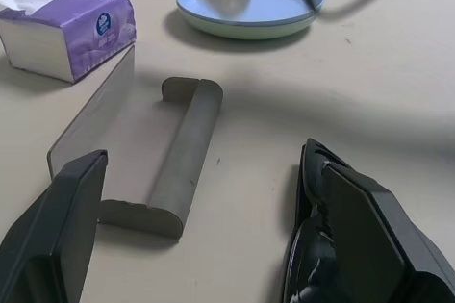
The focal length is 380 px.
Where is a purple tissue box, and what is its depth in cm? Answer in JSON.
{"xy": [62, 41], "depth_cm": 36.6}
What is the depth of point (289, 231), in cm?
24.8
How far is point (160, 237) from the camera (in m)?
0.25
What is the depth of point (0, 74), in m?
0.42
